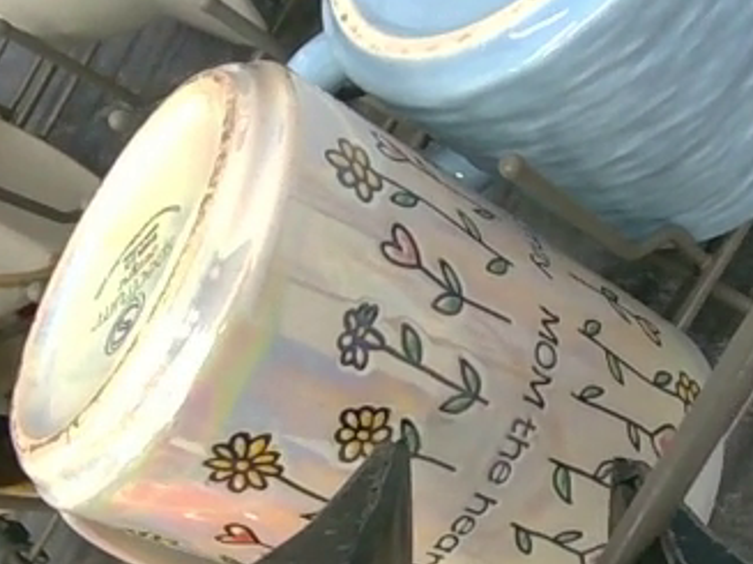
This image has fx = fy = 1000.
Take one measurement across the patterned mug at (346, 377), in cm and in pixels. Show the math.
True size ≈ 7.6 cm
Endpoints: (231, 561), (462, 192)
Apparent size = √((462 - 231)² + (561 - 192)²) = 435 px
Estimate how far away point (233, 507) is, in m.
0.160
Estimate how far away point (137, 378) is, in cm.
14.6
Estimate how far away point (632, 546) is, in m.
0.110
